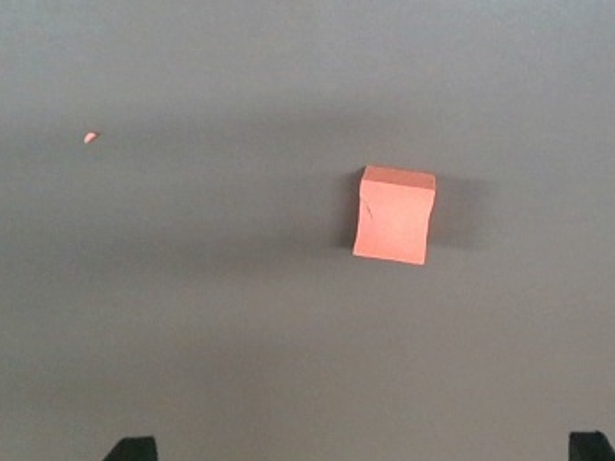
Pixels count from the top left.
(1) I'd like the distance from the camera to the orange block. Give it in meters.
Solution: 0.543 meters
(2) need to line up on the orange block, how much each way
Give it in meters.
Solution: right: 0.003 meters and up: 0.010 meters
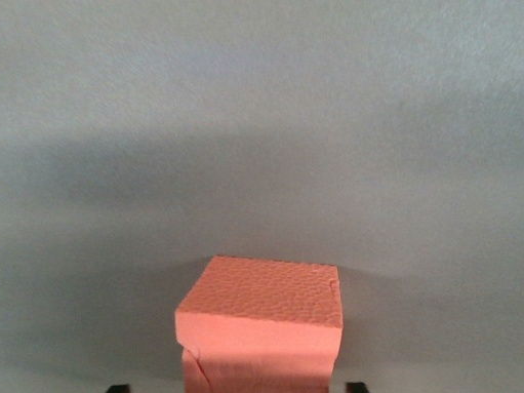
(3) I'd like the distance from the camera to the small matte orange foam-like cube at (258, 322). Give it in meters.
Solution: 0.138 meters
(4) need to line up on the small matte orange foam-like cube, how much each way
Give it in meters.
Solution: right: 0.008 meters and up: 0.037 meters
